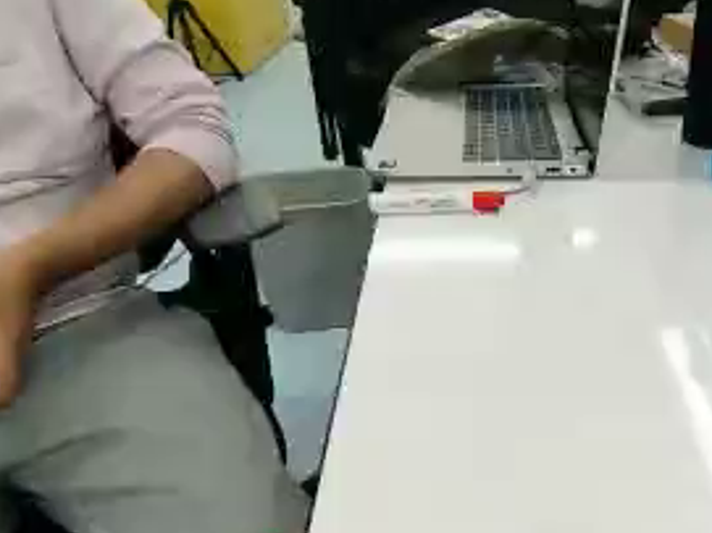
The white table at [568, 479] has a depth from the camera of 28.1 cm.
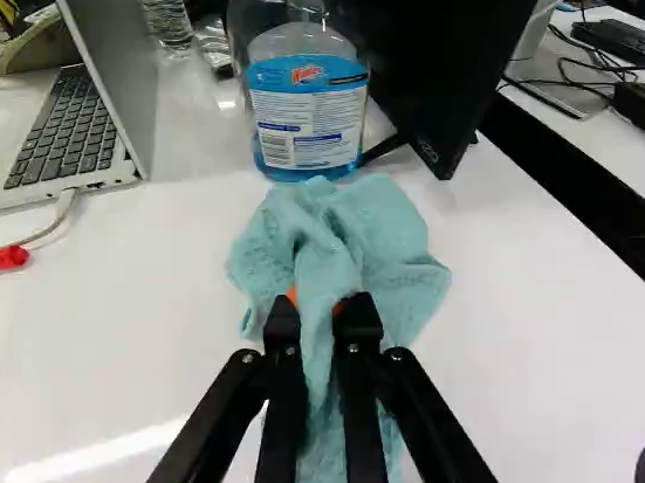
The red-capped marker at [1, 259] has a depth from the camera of 21.9 cm.
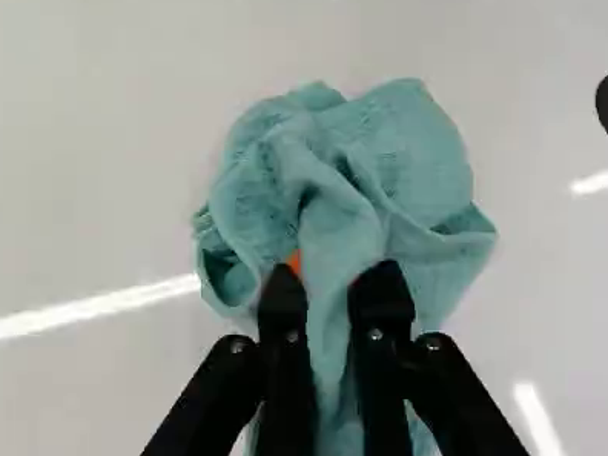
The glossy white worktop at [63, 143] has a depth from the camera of 24.3 cm.
